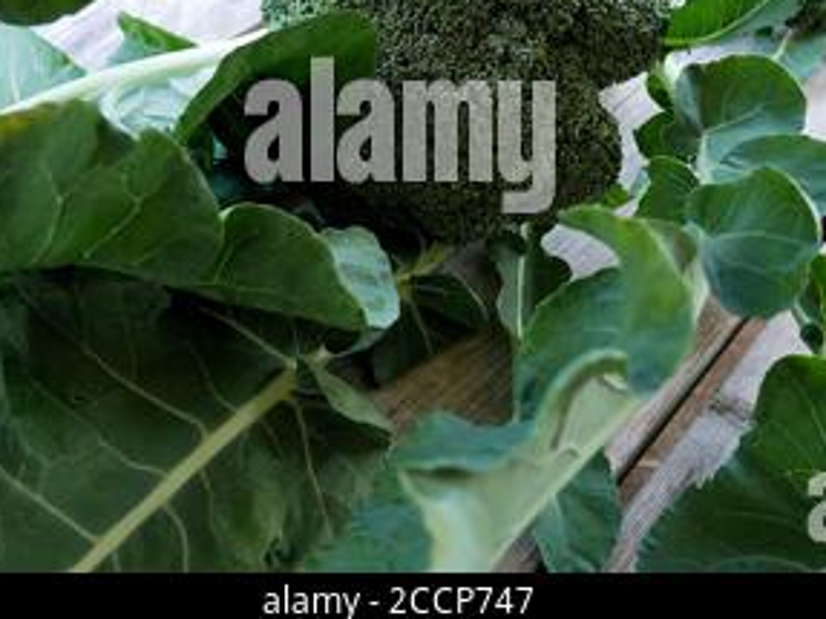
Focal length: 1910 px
Who's closer to the camera, the broccoli floret or the large broccoli leaf located at column 551, row 418? the large broccoli leaf
Distance from the large broccoli leaf located at column 551, row 418 to the broccoli floret located at column 479, row 18? 23.2 centimetres
